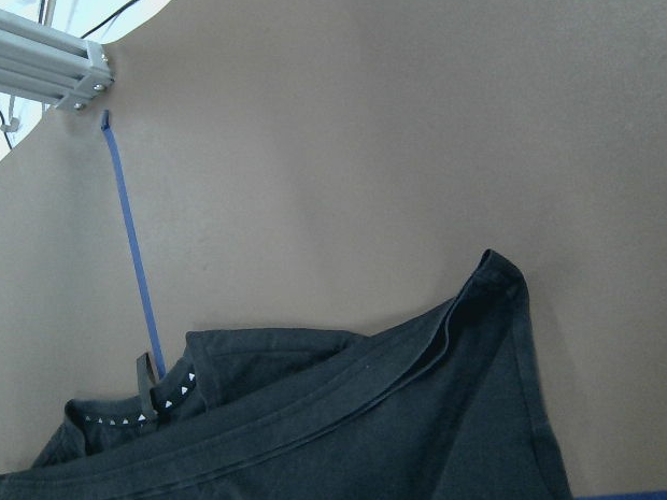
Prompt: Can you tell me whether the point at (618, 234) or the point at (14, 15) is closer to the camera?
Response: The point at (618, 234).

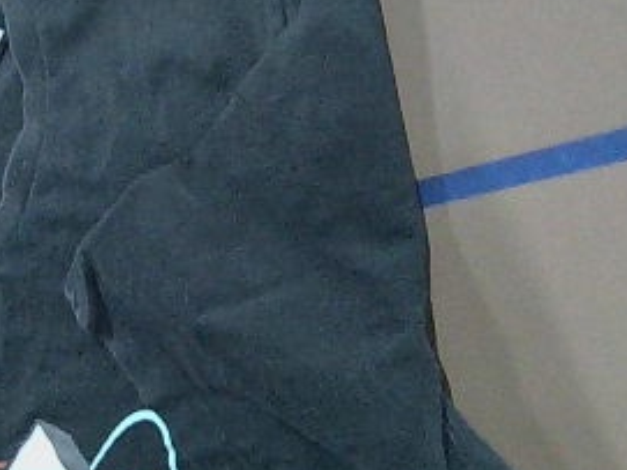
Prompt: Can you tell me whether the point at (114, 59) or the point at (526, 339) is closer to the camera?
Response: The point at (526, 339).

